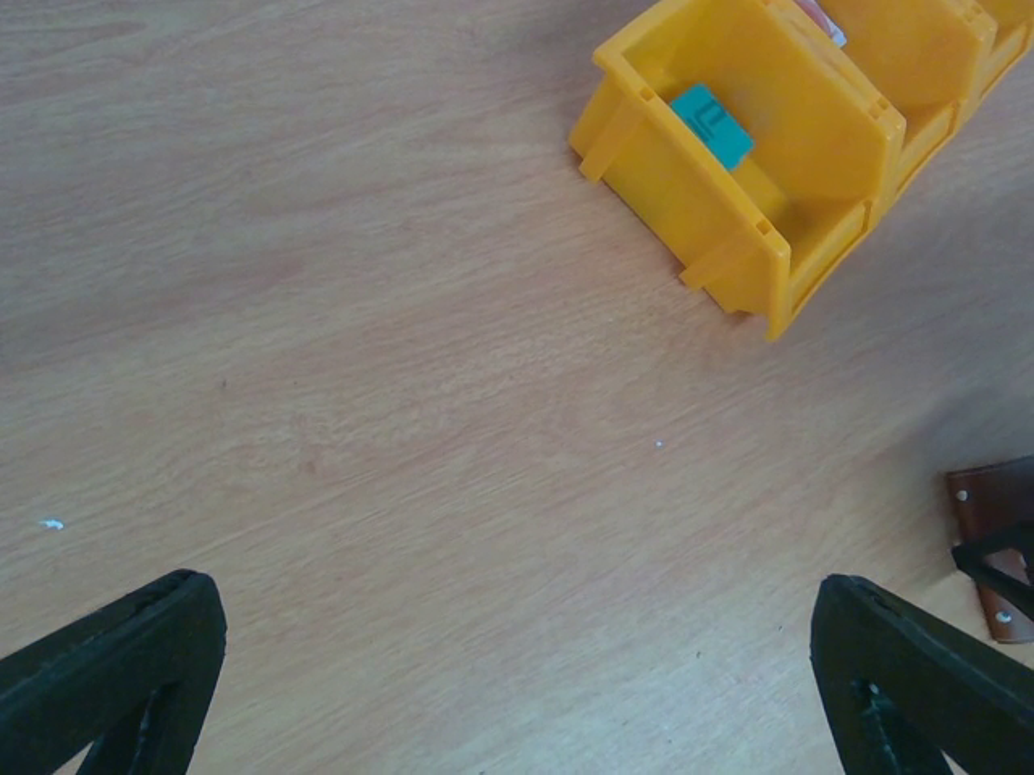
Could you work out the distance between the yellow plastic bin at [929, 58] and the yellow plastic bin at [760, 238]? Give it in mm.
Best guess: 232 millimetres.

